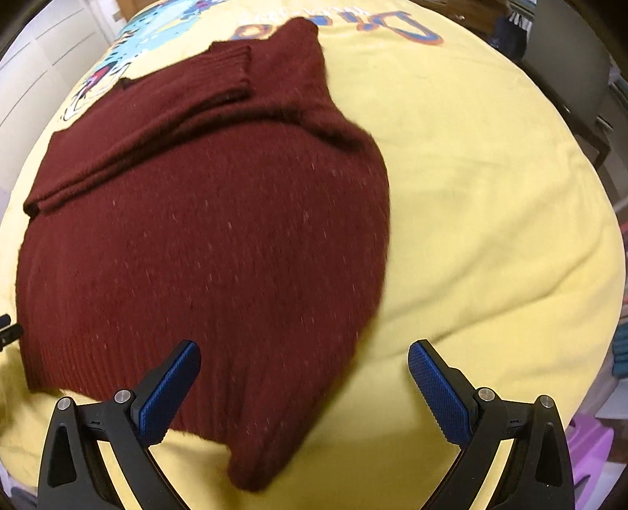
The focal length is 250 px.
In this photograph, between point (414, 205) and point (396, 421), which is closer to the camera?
point (396, 421)

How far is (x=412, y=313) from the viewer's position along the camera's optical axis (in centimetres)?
13.1

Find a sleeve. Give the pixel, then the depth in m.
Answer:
(182, 102), 0.169 m

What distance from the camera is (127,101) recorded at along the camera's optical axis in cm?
20.6

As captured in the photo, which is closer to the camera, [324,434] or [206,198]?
[324,434]

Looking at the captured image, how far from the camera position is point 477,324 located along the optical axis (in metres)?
0.124

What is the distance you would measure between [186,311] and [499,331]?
7.50 inches

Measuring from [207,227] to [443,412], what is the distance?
154 millimetres

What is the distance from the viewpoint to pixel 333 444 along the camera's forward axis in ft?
0.339

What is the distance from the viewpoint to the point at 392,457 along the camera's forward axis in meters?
0.096

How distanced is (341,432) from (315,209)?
4.91 inches

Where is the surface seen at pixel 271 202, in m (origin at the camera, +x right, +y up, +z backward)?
(-0.025, 0.032, -0.145)

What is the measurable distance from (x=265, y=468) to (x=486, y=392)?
116 mm

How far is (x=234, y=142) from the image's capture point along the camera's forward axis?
16.5 centimetres

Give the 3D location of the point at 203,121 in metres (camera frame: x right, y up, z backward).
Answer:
(-0.088, 0.109, -0.166)

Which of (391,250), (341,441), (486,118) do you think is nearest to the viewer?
(341,441)

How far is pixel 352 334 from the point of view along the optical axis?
118 millimetres

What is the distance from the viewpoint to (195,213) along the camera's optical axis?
14.7cm
